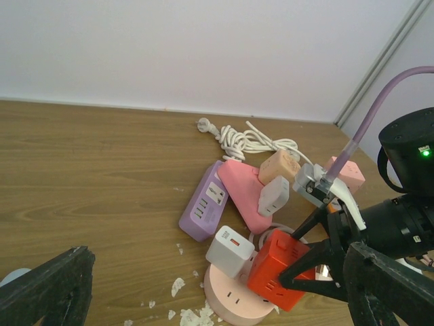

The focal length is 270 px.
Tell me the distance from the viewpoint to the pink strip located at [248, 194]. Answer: It's about 17.6 inches away.
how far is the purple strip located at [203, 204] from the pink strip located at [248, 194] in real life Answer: Approximately 3.1 inches.
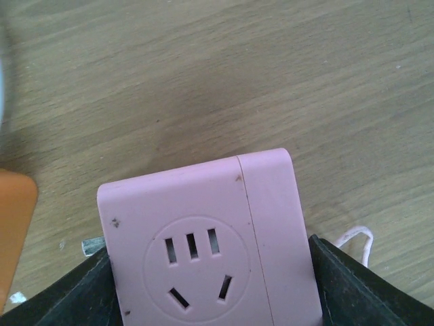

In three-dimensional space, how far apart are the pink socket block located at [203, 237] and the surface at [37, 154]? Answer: About 4.2 inches.
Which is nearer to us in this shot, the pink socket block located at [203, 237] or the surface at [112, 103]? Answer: Going with the pink socket block located at [203, 237].
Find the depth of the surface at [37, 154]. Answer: About 5.3 inches.
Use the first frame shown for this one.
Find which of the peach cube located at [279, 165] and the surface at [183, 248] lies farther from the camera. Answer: The peach cube located at [279, 165] is the more distant one.
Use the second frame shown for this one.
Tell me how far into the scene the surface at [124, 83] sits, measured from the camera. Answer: It's roughly 5.4 inches from the lens.
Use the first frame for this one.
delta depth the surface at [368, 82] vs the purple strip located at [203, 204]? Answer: 17.7 inches, approximately.
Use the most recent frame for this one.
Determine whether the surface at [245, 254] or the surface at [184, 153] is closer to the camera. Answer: The surface at [245, 254], it seems.
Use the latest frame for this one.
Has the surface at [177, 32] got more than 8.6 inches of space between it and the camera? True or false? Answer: False
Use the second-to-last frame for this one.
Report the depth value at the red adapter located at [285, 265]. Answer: Depth: 11.5 inches.
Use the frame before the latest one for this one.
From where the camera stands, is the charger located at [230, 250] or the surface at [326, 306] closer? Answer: Closer: the charger located at [230, 250]
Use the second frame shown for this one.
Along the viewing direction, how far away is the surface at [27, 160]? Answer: I'd say 5.2 inches.
